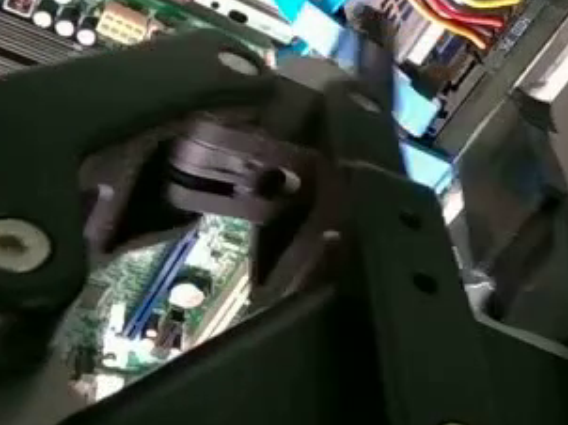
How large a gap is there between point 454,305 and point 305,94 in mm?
49

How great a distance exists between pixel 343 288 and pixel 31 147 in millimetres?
36

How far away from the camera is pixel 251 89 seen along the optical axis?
109mm

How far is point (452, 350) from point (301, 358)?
0.015 meters

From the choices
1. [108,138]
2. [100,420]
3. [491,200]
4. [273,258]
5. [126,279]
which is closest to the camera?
[100,420]

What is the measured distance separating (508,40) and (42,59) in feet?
0.736

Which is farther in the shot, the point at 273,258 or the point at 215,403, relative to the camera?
the point at 273,258

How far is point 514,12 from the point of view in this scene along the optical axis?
0.185 meters

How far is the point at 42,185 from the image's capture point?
0.252 feet

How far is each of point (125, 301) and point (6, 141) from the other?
1.284 feet

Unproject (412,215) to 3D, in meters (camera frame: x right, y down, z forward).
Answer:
(0.016, 0.000, 0.091)

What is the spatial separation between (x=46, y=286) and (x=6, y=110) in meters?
0.025

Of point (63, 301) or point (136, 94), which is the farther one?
point (136, 94)

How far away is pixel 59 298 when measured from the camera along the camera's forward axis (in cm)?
6.8

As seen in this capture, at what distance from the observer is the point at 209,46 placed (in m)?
0.109

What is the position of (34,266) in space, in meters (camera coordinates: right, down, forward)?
(-0.021, 0.004, 0.069)

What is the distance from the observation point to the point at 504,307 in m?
0.119

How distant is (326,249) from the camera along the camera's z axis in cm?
9.3

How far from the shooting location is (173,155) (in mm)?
105

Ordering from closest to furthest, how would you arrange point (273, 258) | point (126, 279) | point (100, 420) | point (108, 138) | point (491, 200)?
point (100, 420) → point (108, 138) → point (273, 258) → point (491, 200) → point (126, 279)

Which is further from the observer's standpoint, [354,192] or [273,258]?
[273,258]

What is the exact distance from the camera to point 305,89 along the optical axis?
117 mm

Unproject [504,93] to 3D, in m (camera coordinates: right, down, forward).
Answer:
(0.065, -0.035, 0.210)
